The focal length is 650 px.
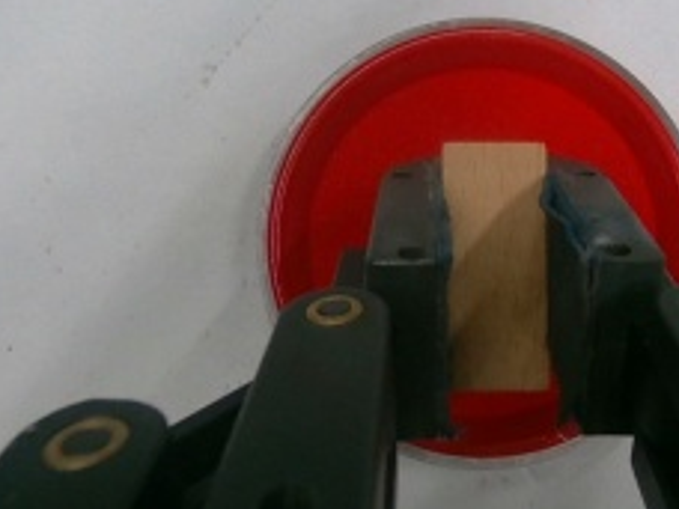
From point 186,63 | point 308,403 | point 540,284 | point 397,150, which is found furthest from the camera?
point 186,63

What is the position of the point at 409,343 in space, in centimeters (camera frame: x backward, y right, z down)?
(-8.1, 0.9, 1.1)

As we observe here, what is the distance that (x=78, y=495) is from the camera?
0.193ft

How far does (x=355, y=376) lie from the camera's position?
66mm

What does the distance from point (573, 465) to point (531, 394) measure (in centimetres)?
2.1

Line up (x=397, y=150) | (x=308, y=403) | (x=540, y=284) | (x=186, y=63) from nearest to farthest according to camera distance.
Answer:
(x=308, y=403) < (x=540, y=284) < (x=397, y=150) < (x=186, y=63)

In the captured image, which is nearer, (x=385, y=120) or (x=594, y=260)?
(x=594, y=260)

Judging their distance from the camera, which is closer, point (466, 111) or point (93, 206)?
point (466, 111)

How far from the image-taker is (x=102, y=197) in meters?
0.139

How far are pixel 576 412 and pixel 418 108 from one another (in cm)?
6.1

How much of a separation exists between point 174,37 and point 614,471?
0.123m

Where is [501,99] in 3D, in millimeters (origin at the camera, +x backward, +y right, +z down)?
(-114, 29, -28)

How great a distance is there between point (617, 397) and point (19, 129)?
0.412 ft

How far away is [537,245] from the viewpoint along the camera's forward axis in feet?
0.312

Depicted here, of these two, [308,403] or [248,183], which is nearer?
[308,403]

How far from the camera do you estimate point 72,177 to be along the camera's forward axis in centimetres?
14.0

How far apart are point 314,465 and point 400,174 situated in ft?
0.197

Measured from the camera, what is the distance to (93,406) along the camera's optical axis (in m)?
0.070

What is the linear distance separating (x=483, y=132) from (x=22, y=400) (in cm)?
10.4

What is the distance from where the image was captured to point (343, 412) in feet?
0.202

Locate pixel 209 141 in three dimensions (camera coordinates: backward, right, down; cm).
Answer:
(-13.6, -2.5, -2.3)

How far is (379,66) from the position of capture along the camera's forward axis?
0.115m

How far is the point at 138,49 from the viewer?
13.9cm
